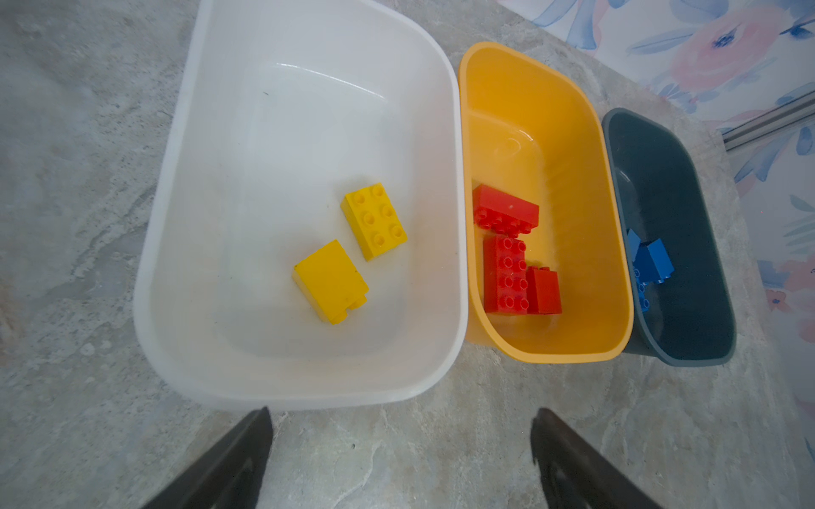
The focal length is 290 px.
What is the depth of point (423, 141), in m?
0.244
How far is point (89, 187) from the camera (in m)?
0.171
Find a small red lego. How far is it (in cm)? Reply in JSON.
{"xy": [505, 214], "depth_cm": 24.8}
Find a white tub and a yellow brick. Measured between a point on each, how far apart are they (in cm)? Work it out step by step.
White tub: pixel (318, 107), depth: about 23.5 cm
Yellow brick: pixel (369, 211), depth: about 21.3 cm
Difference across the image: about 9.5 cm
Depth difference = 23.5 - 21.3 = 2.2 cm
Straight-line distance = sqrt(difference across the image^2 + depth difference^2) = sqrt(9.5^2 + 2.2^2) = 9.8 cm
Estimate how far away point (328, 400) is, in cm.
13.5
